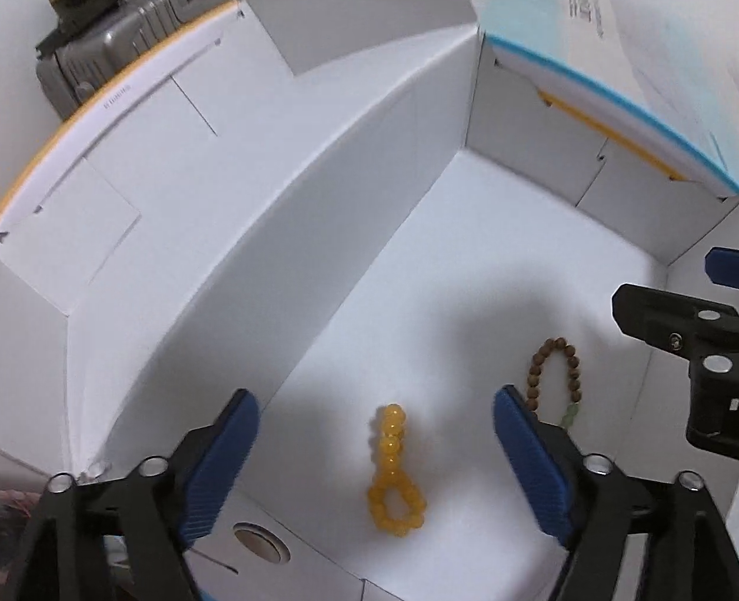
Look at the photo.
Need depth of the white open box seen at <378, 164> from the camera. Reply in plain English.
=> About 19 centimeters.
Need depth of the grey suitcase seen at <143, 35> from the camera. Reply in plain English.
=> About 29 centimeters.
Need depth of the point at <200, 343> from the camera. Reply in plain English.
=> About 13 centimeters.
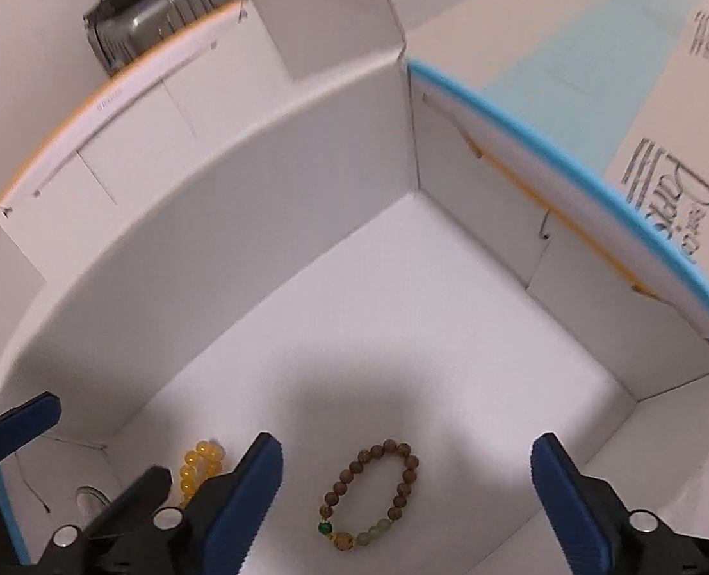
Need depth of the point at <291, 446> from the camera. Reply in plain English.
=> About 23 centimeters.
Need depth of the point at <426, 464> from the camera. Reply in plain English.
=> About 21 centimeters.
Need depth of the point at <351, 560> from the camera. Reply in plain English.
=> About 19 centimeters.
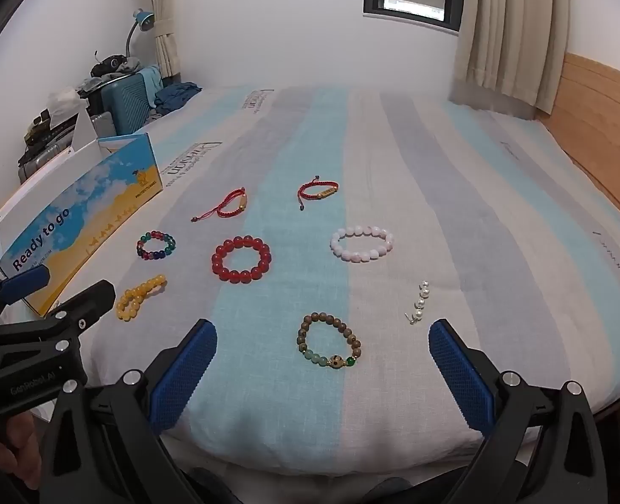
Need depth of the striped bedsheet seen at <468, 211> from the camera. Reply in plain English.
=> About 40 centimeters.
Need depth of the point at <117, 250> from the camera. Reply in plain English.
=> About 32 centimeters.
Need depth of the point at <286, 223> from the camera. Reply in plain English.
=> About 37 centimeters.
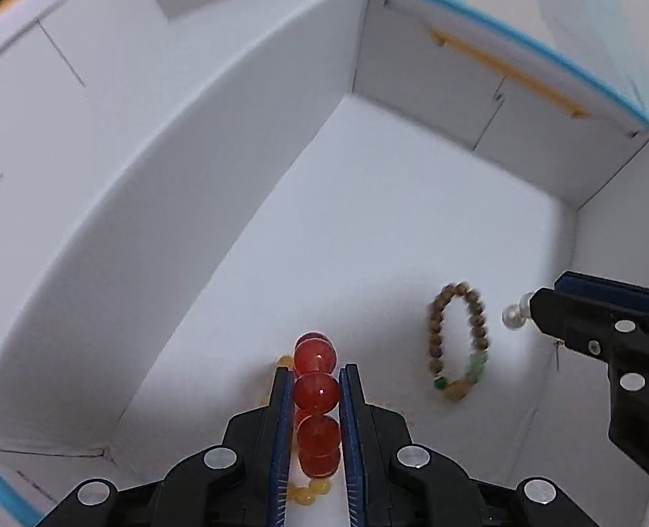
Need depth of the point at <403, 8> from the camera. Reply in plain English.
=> About 24 centimeters.
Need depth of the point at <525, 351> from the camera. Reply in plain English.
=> About 24 centimeters.
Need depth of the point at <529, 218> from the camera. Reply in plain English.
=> About 29 centimeters.
